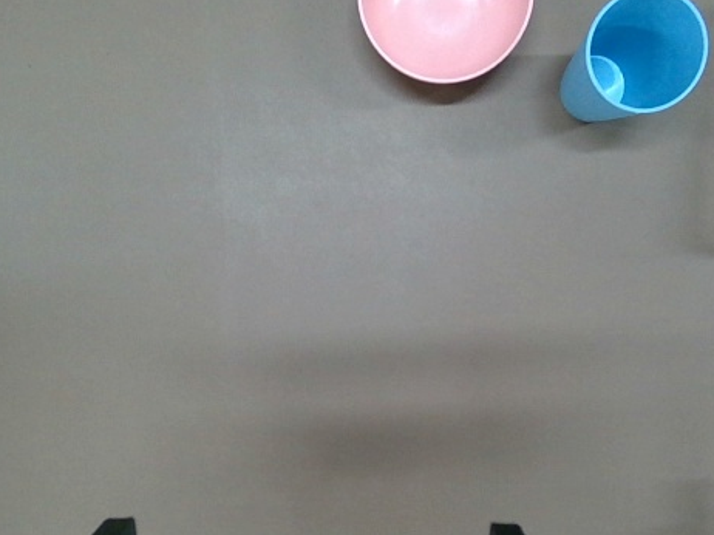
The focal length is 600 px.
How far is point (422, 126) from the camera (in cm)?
51.6
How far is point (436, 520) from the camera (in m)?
0.563
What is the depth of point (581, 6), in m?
0.498
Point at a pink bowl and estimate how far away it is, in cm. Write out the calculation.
Pixel: (444, 10)
Endpoints: (360, 13), (530, 13)
Span in pixels = 530 - 360 = 170 px
True span ≈ 13.0 cm
Distance = focal length × true span / span in pixels = 600 × 13.0 / 170 = 45.9 cm
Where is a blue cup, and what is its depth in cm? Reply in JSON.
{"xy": [640, 61], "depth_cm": 46.9}
